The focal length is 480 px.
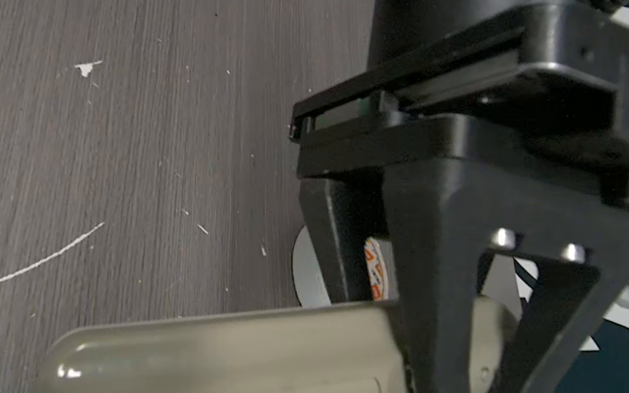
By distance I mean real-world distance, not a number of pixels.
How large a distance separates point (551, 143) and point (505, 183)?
1.2 cm

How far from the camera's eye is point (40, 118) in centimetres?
25.8

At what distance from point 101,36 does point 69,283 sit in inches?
6.23

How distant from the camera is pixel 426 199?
0.11m

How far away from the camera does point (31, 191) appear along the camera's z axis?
0.806 ft

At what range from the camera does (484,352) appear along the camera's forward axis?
140 mm

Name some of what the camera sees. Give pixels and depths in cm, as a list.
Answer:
- remote control (232, 370): 10.4 cm

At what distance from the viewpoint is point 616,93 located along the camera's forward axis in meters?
0.10

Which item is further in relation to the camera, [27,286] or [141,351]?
[27,286]

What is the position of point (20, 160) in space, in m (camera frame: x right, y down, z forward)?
(-0.167, -0.019, 0.244)

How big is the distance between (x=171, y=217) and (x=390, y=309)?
0.703ft

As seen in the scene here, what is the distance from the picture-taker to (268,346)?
0.364ft

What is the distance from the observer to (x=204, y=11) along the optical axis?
0.39 m

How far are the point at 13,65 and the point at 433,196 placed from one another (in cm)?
25.9

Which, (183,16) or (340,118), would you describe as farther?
(183,16)

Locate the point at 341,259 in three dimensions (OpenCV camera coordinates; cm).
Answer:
(0.6, 1.7, 14.7)

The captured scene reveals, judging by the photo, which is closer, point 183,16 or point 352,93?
point 352,93

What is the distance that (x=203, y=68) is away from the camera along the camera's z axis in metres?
0.37
